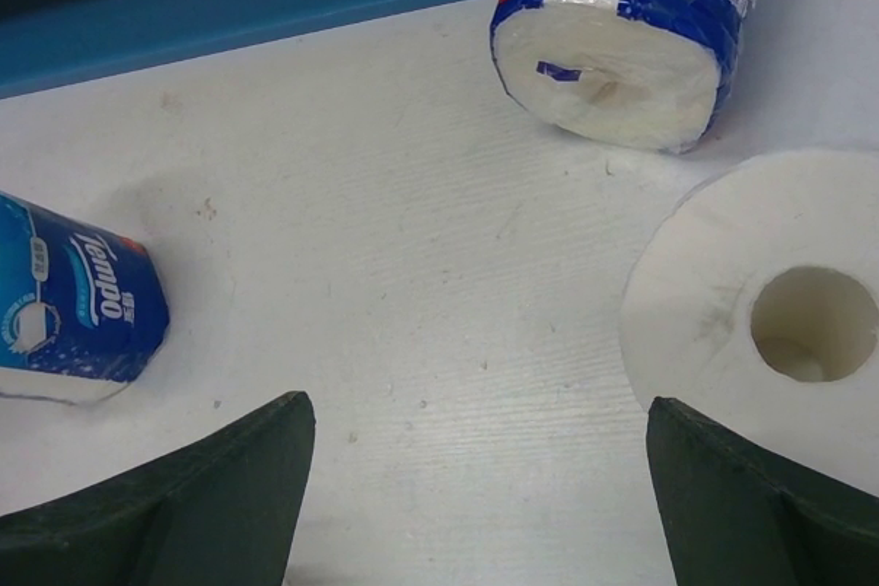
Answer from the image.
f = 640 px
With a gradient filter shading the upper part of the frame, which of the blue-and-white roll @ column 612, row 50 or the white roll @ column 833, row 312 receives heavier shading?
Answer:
the blue-and-white roll
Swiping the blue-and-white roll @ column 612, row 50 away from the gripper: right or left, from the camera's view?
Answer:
right
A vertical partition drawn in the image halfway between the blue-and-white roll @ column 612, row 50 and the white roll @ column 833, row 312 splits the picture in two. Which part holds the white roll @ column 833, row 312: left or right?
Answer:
right
